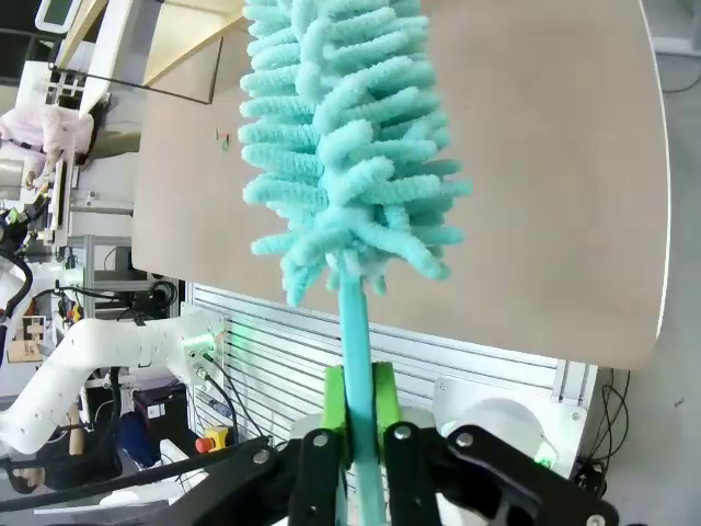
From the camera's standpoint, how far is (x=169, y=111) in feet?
2.912

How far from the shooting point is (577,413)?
447 mm

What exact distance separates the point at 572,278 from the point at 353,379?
31.7 centimetres

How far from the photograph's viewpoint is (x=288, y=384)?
0.821m

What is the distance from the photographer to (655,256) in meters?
0.295

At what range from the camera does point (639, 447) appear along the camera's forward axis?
0.991 m

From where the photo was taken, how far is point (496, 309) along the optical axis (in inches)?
15.82

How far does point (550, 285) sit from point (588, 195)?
9.9cm

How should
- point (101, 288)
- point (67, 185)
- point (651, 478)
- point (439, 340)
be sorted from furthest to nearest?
point (101, 288), point (67, 185), point (651, 478), point (439, 340)

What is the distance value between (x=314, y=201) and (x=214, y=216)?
0.680 m

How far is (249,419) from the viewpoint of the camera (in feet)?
2.977

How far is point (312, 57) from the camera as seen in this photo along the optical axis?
107 millimetres

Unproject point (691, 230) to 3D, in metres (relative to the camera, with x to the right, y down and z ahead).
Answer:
(1.074, -0.128, 0.905)

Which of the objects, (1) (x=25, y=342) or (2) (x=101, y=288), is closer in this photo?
(2) (x=101, y=288)

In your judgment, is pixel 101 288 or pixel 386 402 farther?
pixel 101 288

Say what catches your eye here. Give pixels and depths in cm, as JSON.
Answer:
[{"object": "duster", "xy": [345, 144], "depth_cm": 10.4}]

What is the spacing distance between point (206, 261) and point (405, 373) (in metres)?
0.441

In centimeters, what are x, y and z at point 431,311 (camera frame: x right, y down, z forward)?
(9.3, 4.7, 45.2)
